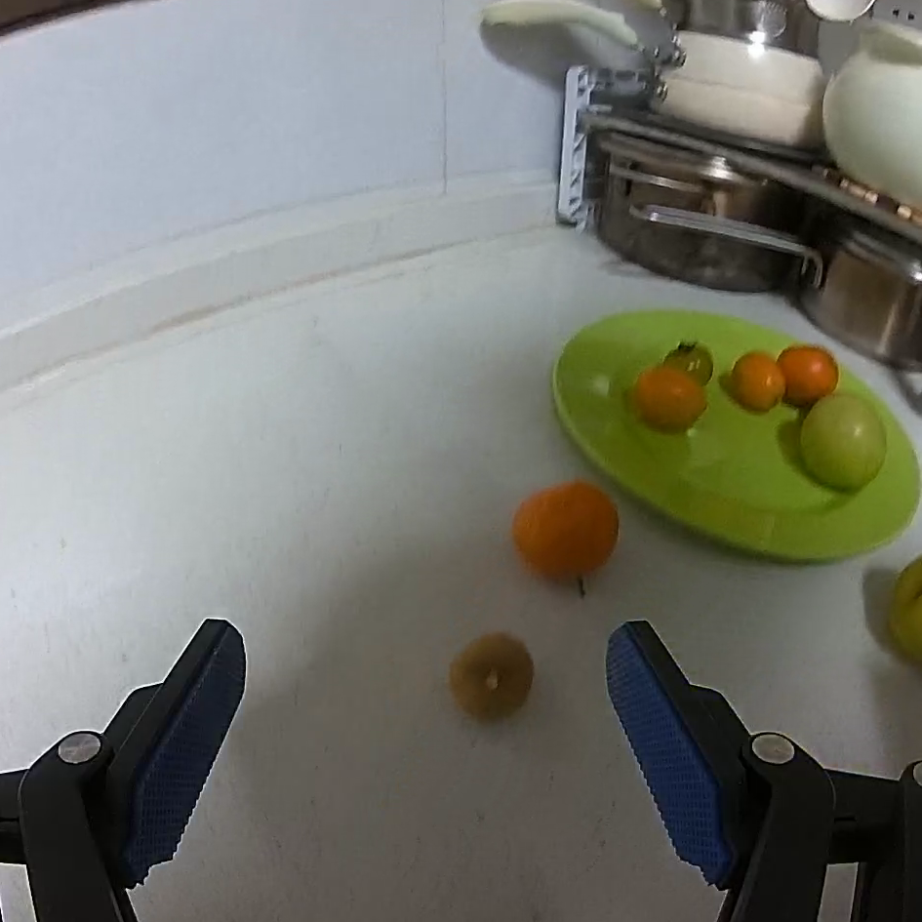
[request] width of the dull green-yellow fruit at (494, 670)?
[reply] 27 millimetres
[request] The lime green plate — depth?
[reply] 267 millimetres
